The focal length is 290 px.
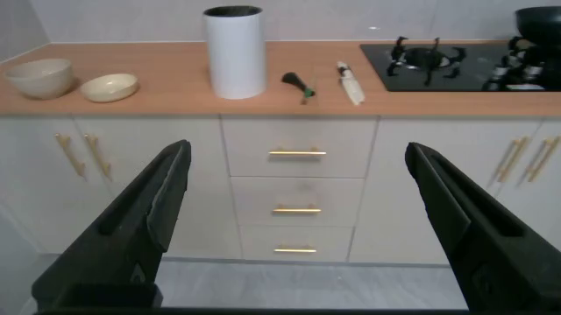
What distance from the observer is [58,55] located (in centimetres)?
101.1

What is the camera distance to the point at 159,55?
98.1 centimetres

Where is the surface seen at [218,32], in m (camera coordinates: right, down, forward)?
(-0.124, -0.253, 0.580)

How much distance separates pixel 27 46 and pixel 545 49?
1711mm

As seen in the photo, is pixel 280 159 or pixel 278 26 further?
pixel 278 26

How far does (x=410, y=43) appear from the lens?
1017 mm

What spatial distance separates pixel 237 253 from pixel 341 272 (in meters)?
0.41

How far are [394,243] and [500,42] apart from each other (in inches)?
32.03

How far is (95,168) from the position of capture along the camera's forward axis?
0.82m

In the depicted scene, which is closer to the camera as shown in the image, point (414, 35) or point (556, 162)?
point (556, 162)

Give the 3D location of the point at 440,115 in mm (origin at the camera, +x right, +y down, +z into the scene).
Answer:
(359, -94, 637)

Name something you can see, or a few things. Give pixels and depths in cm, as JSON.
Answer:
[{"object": "drawers", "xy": [298, 153], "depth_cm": 71.4}]

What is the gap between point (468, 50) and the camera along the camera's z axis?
0.94 metres

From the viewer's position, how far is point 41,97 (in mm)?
699

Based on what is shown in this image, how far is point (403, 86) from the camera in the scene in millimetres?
715

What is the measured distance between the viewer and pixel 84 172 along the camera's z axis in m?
0.83

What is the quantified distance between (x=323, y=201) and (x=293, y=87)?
0.34 metres
